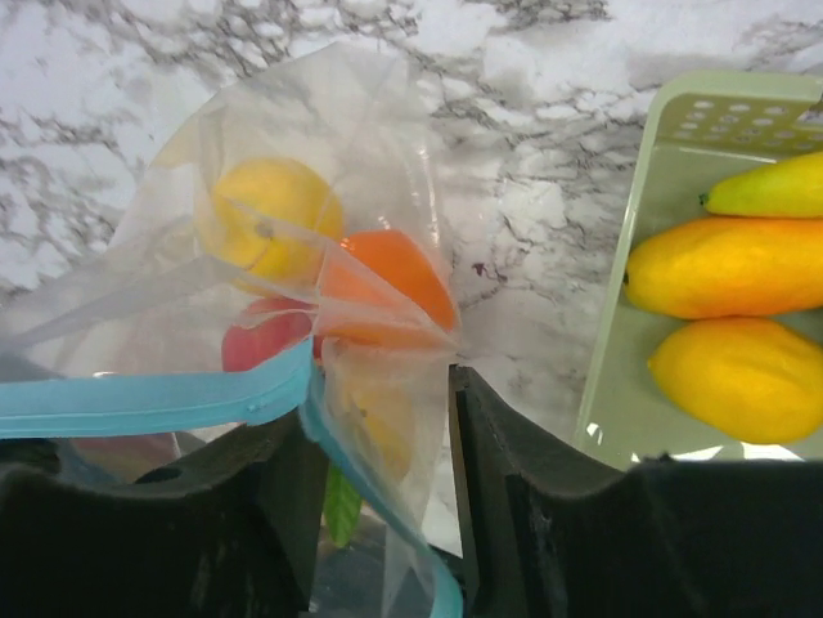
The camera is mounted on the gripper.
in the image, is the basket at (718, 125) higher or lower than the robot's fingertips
In the image, the basket at (718, 125) appears higher than the robot's fingertips.
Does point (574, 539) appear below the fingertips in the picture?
Yep.
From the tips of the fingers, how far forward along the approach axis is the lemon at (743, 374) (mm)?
54 millimetres along the approach axis.
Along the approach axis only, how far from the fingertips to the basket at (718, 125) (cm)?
Around 15.5 centimetres to go.
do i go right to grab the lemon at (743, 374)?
yep
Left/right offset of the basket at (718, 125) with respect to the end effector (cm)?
Roughly 16.1 centimetres to the right.
